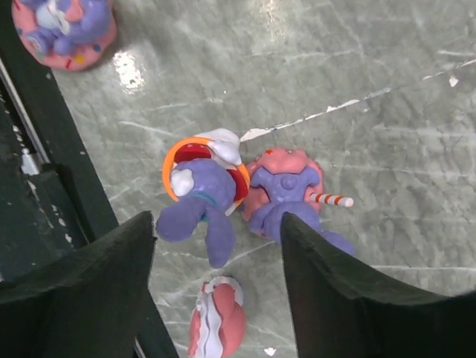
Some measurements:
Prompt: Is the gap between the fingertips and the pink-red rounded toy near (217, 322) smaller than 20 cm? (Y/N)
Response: Y

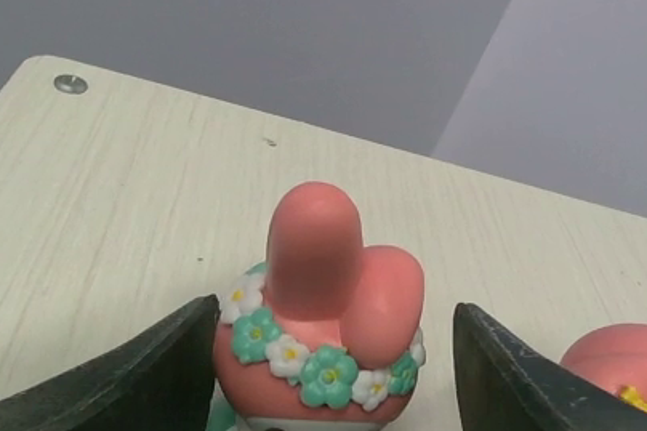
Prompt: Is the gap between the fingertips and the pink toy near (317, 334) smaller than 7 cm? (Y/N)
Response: Y

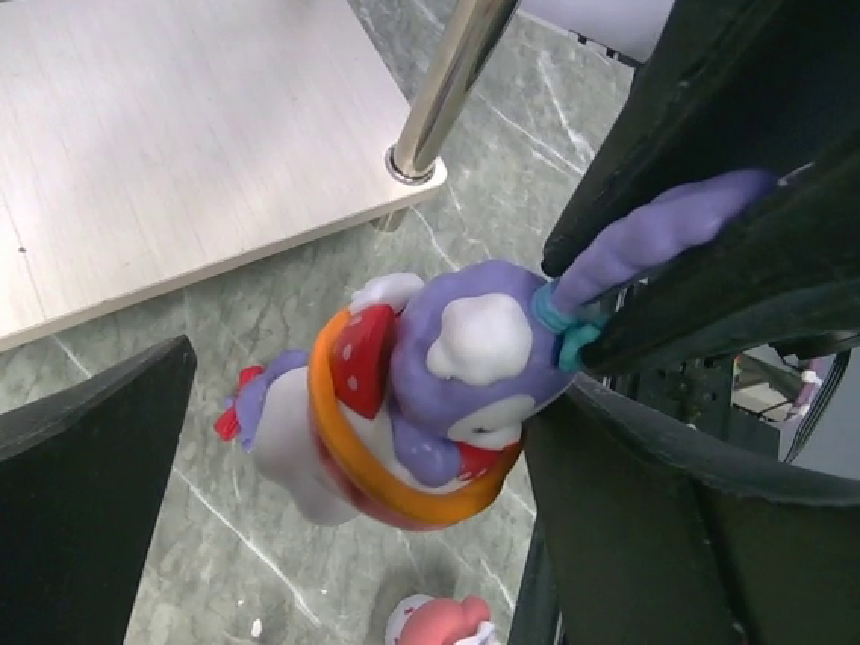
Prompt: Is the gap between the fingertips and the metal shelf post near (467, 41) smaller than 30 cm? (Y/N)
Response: Y

